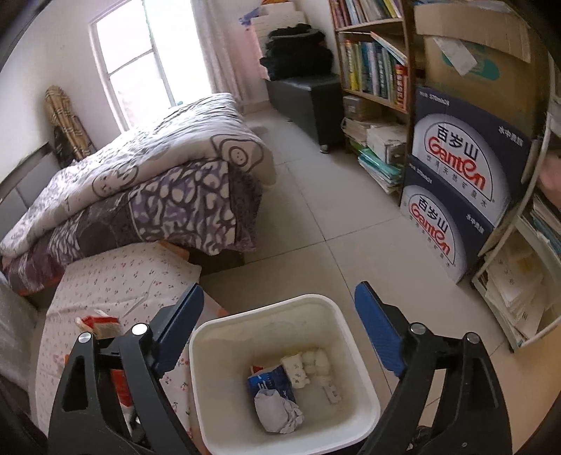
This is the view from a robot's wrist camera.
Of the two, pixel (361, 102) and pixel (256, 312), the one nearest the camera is pixel (256, 312).
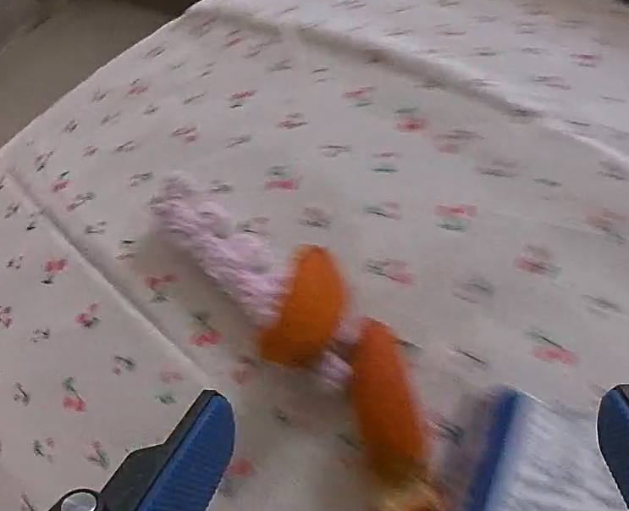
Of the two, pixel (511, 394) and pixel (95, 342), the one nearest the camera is pixel (511, 394).
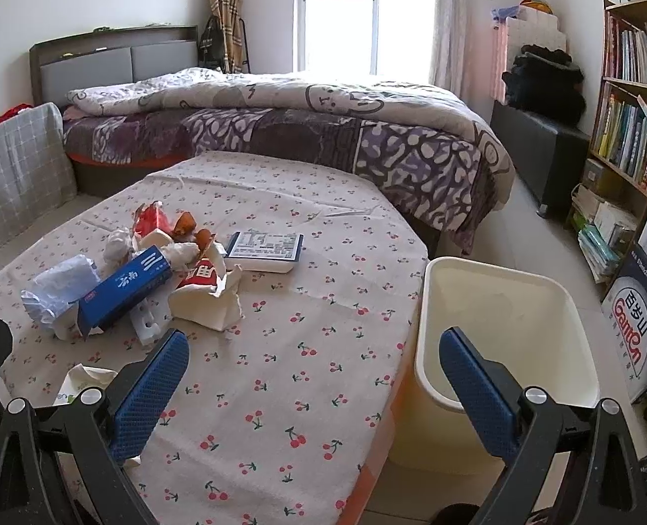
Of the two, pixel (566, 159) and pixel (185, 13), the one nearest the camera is pixel (566, 159).
